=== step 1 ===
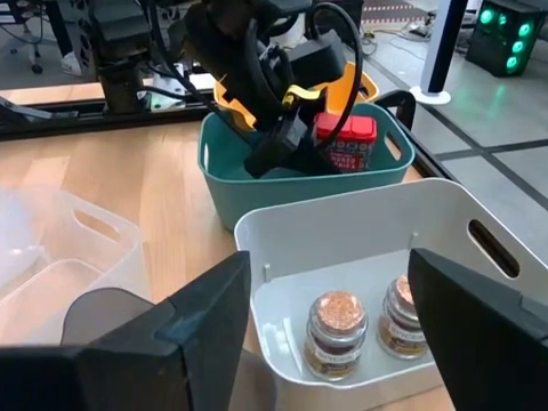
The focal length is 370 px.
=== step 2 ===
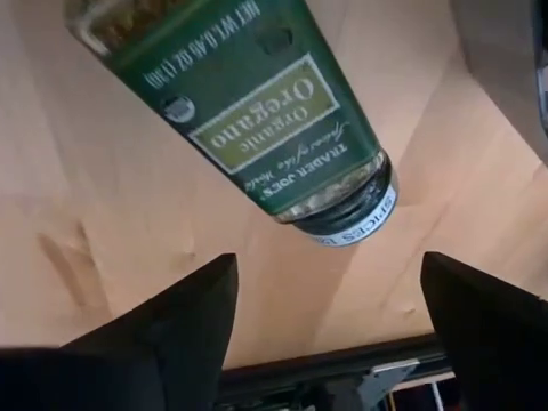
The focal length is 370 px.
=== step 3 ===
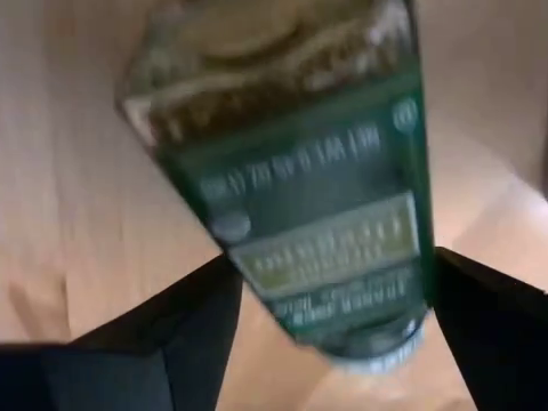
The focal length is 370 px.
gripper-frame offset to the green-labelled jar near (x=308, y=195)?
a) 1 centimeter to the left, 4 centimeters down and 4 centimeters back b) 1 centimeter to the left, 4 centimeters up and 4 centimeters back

b) 1 centimeter to the left, 4 centimeters up and 4 centimeters back

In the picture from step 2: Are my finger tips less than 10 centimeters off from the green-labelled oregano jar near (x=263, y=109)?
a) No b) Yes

b) Yes

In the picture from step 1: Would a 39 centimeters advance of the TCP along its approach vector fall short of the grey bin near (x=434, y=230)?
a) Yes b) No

b) No

